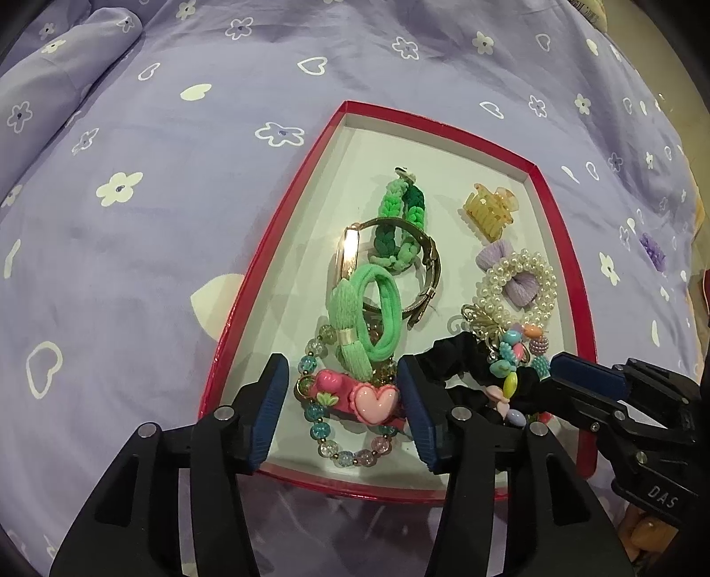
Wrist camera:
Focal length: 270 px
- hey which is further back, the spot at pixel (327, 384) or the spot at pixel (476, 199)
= spot at pixel (476, 199)
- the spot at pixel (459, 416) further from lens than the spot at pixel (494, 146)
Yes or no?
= no
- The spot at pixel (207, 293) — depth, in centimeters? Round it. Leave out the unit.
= 13
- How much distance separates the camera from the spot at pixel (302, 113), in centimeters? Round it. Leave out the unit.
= 22
